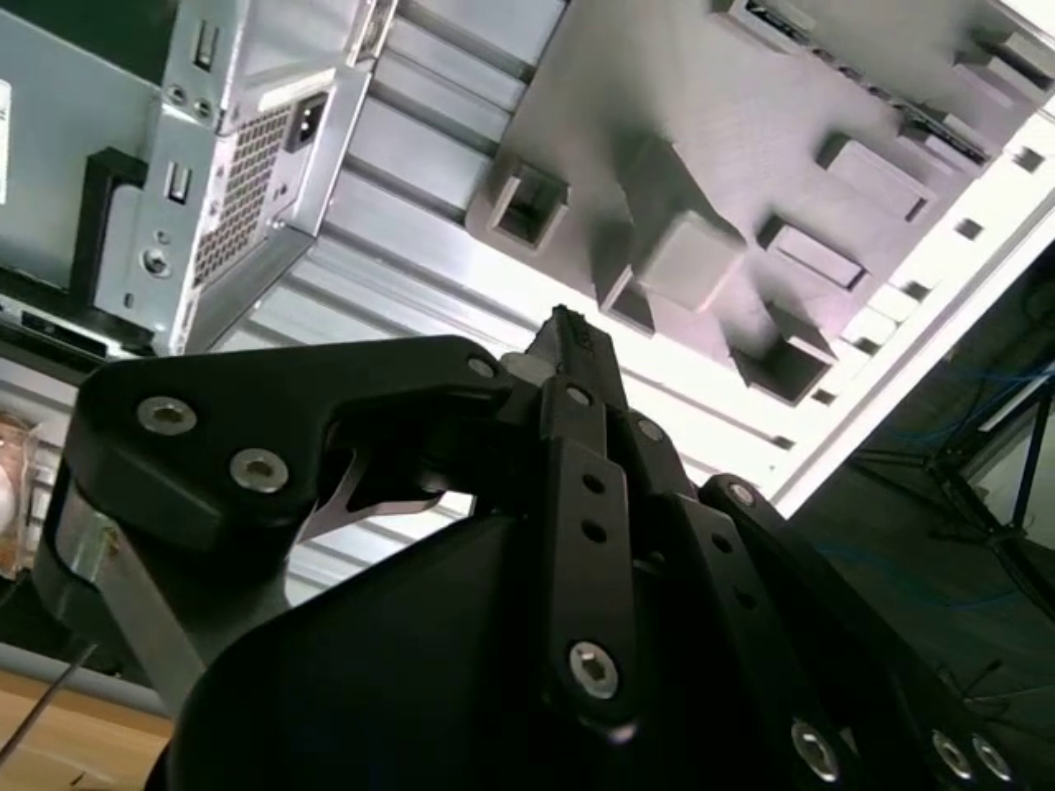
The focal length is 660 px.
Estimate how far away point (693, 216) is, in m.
0.20
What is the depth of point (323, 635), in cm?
6.4
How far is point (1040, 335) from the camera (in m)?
1.24
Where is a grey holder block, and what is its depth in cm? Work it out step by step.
Pixel: (788, 371)
Edge pixels: (758, 388), (809, 324)
Apparent size = √((809 − 758)² + (388 − 324)²) = 82 px
True size ≈ 4.5 cm
Distance from the camera = focal length × true size ÷ apparent size = 660 × 4.5 ÷ 82 = 36.2 cm
